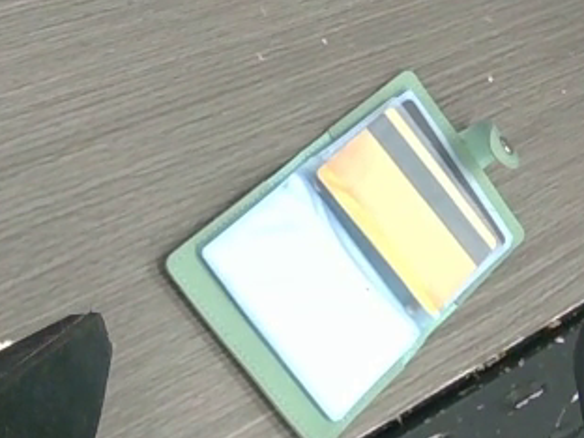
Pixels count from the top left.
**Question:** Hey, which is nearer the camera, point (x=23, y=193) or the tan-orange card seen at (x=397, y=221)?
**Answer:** point (x=23, y=193)

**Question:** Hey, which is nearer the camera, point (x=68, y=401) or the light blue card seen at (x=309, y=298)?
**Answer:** point (x=68, y=401)

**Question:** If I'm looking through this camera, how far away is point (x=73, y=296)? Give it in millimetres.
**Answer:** 321

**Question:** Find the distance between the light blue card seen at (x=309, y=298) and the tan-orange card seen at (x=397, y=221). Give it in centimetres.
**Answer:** 5.7

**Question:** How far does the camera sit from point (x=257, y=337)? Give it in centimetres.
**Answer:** 34.0

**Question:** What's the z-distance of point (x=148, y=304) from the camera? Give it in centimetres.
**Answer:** 33.1

